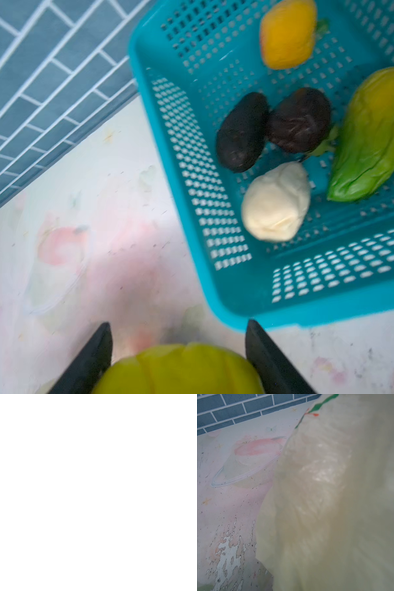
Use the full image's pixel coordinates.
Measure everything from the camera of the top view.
Operator: The teal basket at (230, 299) and the orange fruit at (286, 33), which one is more close to the robot fingers?
1: the teal basket
2: the orange fruit
Robot: 1: the teal basket
